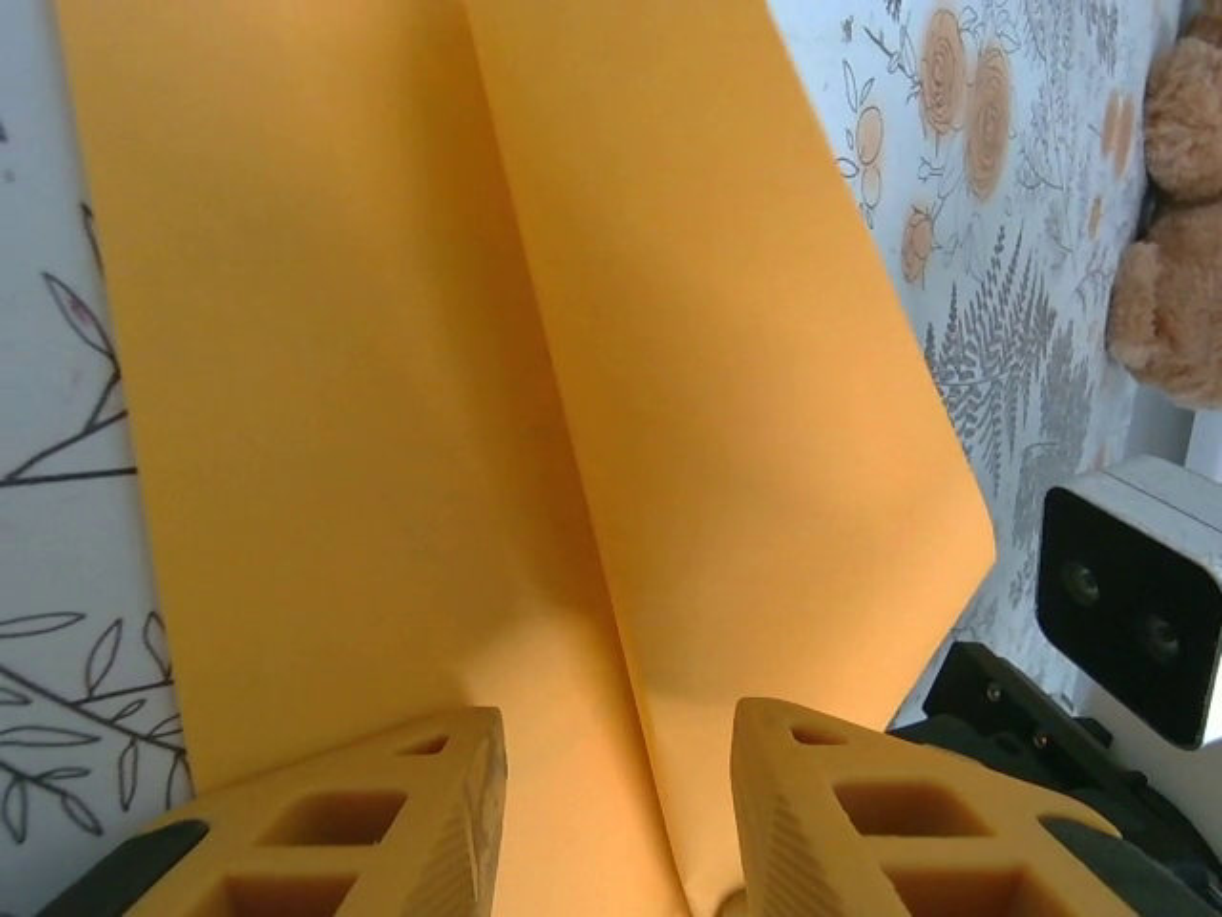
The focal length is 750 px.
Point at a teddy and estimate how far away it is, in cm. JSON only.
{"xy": [1165, 319], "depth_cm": 40.6}
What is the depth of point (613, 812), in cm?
12.1
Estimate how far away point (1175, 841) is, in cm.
14.9
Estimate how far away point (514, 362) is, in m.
0.091
